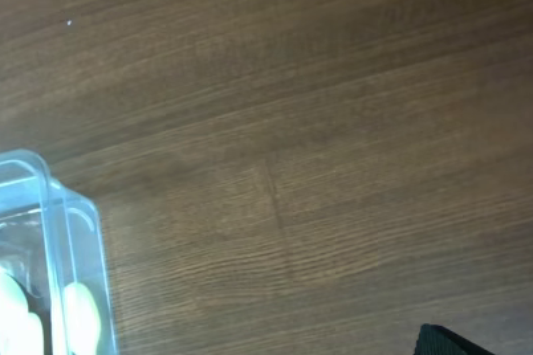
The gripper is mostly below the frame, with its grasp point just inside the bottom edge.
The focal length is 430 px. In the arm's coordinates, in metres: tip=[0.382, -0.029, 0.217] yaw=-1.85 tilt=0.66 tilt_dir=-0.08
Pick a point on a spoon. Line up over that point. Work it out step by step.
Spoon: pixel (82, 311)
Spot straight below the gripper: (251, 300)
Offset right in the image ≈ -0.131 m
Offset up in the image ≈ -0.012 m
Image right, in the arm's axes = (cos(yaw), sin(yaw)) = (cos(-1.85), sin(-1.85)) = (-0.276, -0.961)
Image up, in the arm's axes = (-sin(yaw), cos(yaw)) = (0.961, -0.276)
Move = offset right * image right + offset up * image up = -0.131 * (-0.276, -0.961) + (-0.012) * (0.961, -0.276) = (0.025, 0.129) m
Goal = tip + move = (0.382, -0.029) + (0.025, 0.129) = (0.407, 0.100) m
Distance to move = sqrt(0.025^2 + 0.129^2) = 0.131 m
Already lined up (within 0.02 m)? 0.131 >= 0.02, so no
